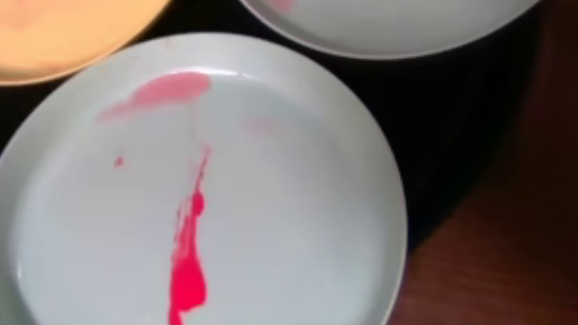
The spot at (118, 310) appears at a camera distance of 0.261 m.
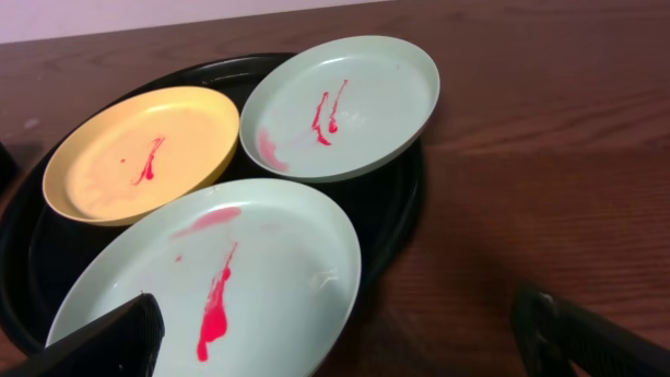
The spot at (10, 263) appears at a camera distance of 0.265 m.
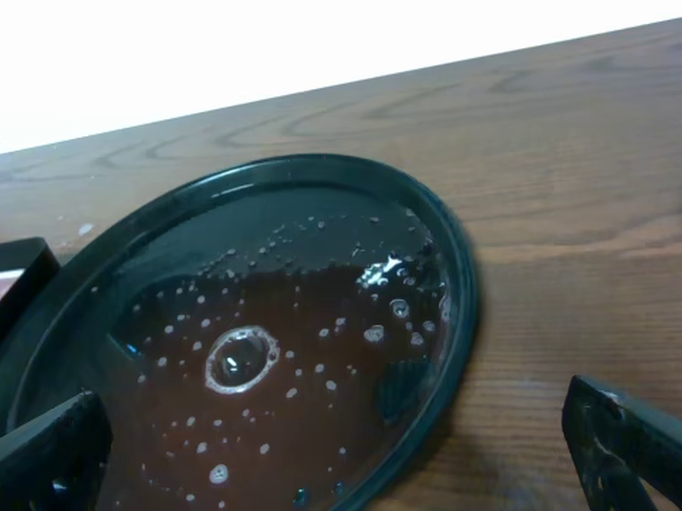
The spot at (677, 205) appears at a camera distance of 0.309 m.
